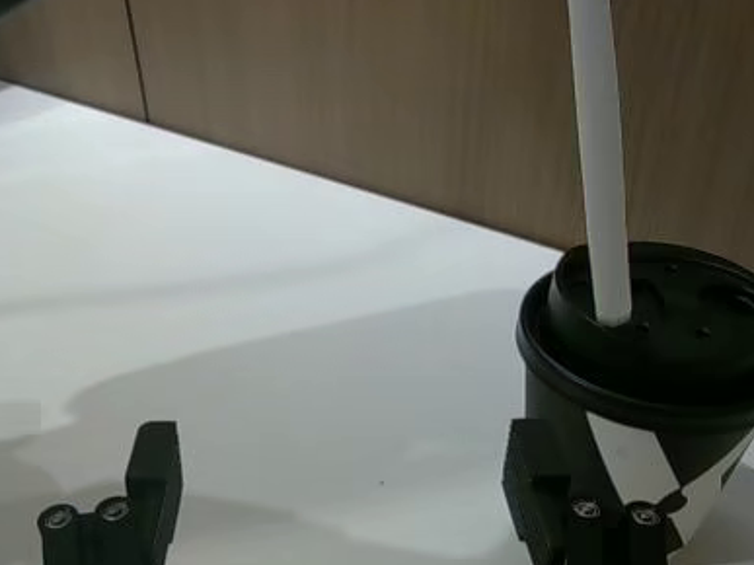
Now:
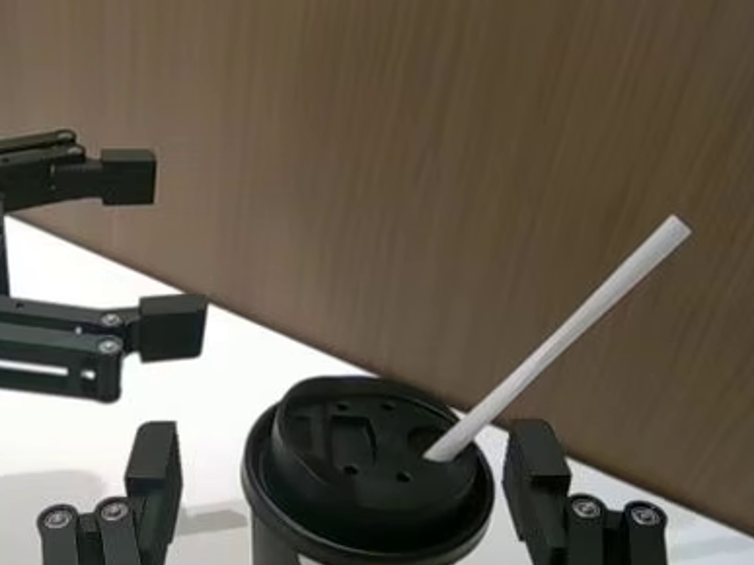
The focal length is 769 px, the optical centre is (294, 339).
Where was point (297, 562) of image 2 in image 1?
[584, 417]
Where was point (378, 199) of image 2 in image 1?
[623, 76]
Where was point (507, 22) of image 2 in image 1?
out of view
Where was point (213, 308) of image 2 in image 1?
[441, 218]
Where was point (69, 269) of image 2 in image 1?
[295, 194]
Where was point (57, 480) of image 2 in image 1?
[312, 380]
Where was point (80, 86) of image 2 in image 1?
[297, 8]
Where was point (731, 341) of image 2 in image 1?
out of view
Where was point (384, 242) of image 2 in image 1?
[631, 123]
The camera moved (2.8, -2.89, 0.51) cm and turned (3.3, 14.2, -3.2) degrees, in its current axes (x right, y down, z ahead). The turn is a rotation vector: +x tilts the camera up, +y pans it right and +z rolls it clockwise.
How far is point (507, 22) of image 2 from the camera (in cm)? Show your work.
Same point in image 1: out of view, so can't triangulate
Estimated depth ≈ 36.6 cm
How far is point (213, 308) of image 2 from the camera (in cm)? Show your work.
Same point in image 1: (441, 218)
Lens distortion: small
With the camera's turn undone = (441, 218) rotated by (-3.3, -14.2, 3.2) degrees = (253, 268)
Parallax in x = 253 - 213 = 40 px
Pixels from centre = 253 - 294 = -41 px
Depth = (focal length × move right - pixels from centre × move ahead) / parallax = (769 × 2.8 - (-41) × 0.51) / 40 = (2153.2 - (-20.91)) / 40 = 2174.11 / 40 = 54.4 cm
